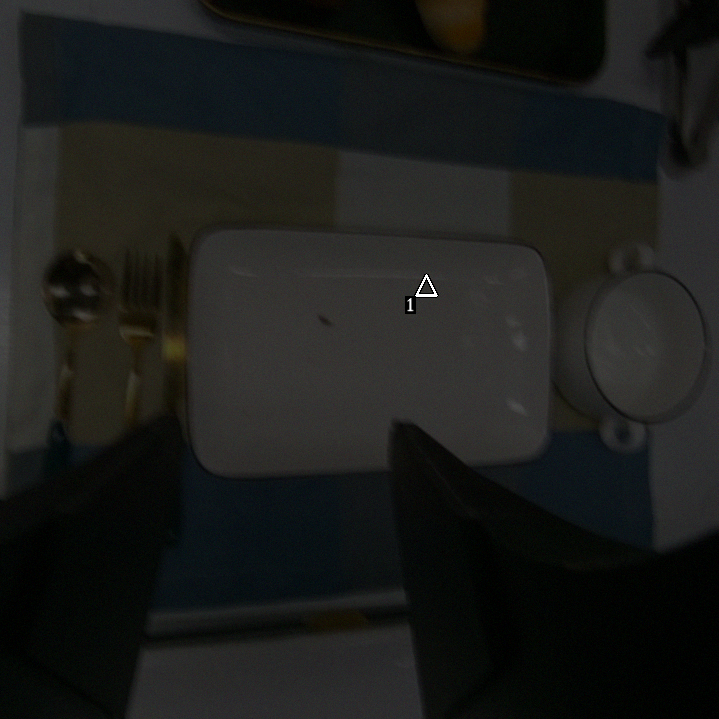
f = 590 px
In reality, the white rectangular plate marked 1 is 15.4 centimeters wide.
